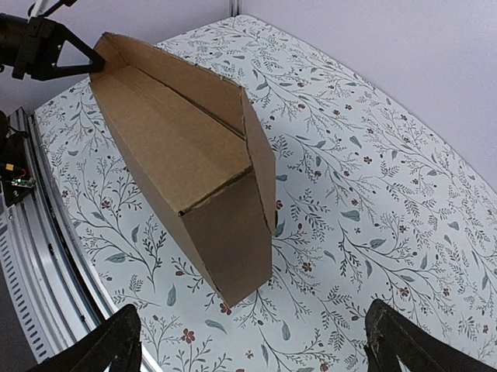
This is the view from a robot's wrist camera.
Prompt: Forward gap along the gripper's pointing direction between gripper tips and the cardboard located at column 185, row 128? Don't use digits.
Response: Twelve centimetres

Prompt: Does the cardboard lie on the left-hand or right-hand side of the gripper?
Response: Left

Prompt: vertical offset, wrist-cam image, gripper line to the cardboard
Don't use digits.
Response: Up by five centimetres

